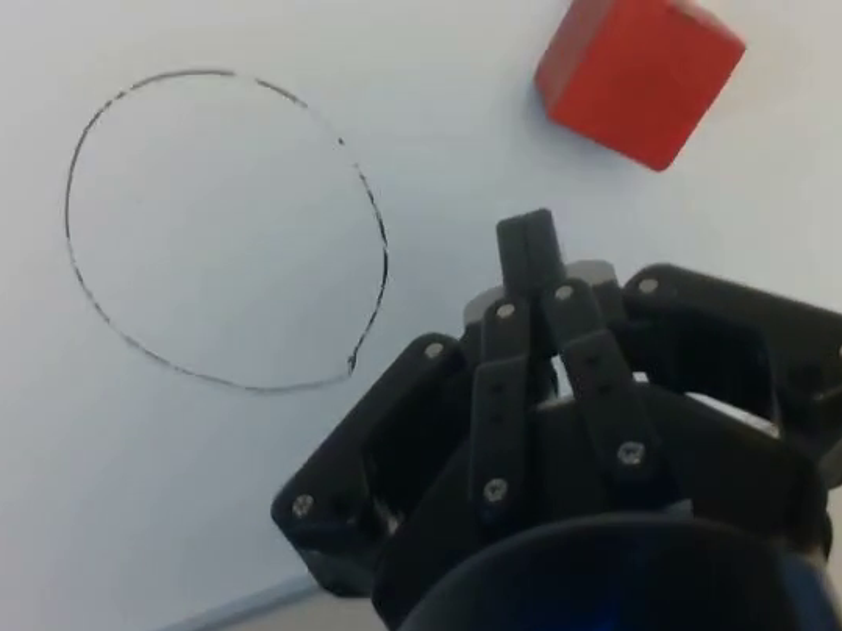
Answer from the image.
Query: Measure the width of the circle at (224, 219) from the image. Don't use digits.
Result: Fourteen centimetres
